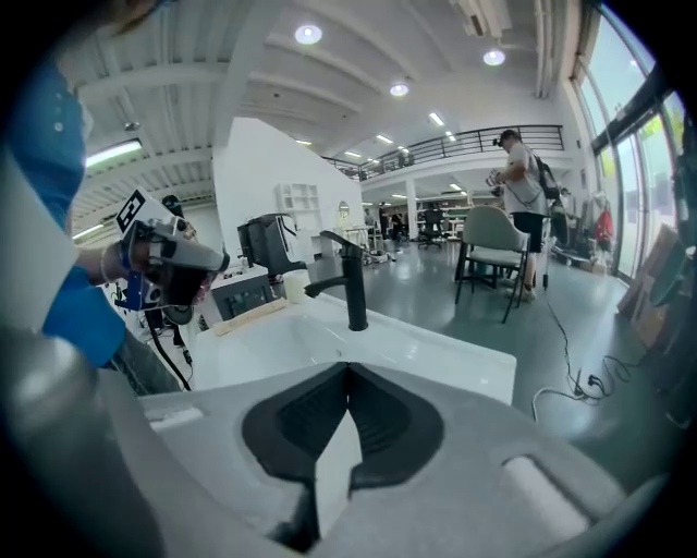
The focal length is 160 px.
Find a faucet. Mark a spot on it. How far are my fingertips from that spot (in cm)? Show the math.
Where the fingertips would meet: pixel (340, 357), depth ≈ 10.7 cm
Faucet: pixel (352, 254), depth ≈ 29.8 cm
Forward = object depth - fingertip depth = 29.8 - 10.7 = 19.1 cm
Right of the fingertips ≈ 0.9 cm
Down from the fingertips ≈ -10.1 cm
Straight-line distance = √(forward² + right² + down²) = √(19.1² + 0.9² + (-10.1)²) = 21.6 cm
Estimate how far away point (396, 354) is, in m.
0.266
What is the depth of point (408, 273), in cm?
225.4
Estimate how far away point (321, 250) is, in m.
4.419
